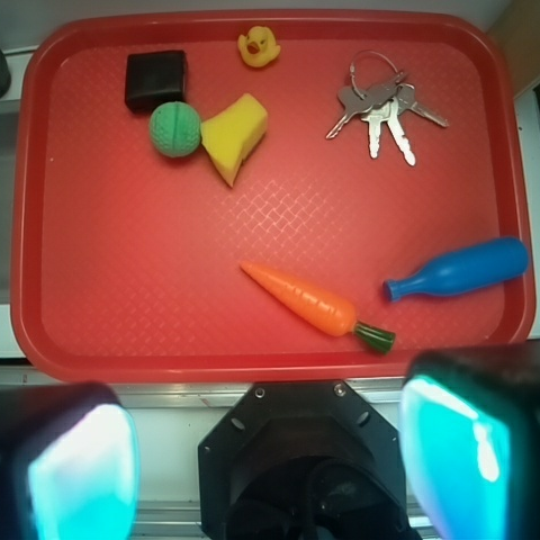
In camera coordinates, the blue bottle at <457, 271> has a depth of 29.4 cm.
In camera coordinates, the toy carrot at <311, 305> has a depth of 29.7 cm.
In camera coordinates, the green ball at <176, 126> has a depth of 29.6 cm.
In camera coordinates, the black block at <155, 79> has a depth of 31.3 cm.
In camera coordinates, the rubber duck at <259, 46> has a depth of 32.1 cm.
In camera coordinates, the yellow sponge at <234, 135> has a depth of 30.5 cm.
